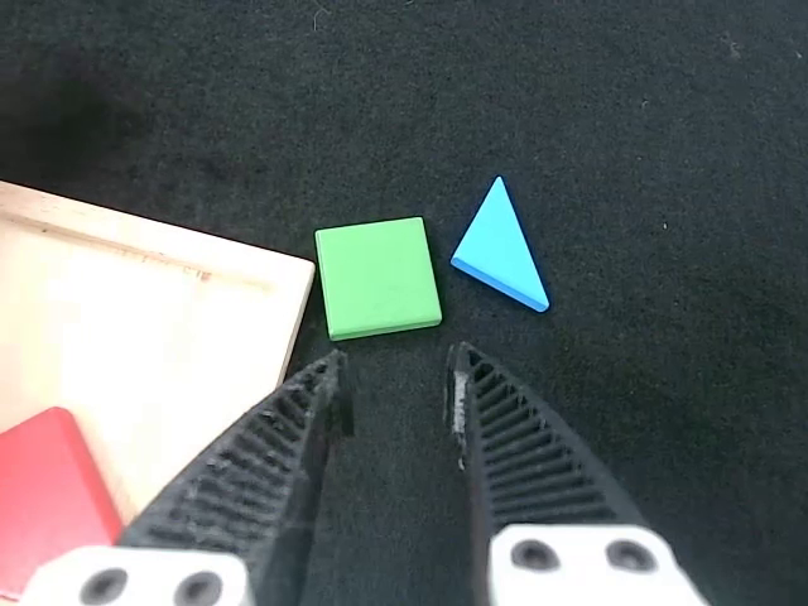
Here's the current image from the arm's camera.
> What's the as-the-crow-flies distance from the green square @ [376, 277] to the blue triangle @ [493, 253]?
3.9 cm
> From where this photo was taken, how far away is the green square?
18.0 cm
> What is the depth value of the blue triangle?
18.5 cm
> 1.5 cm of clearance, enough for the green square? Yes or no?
No
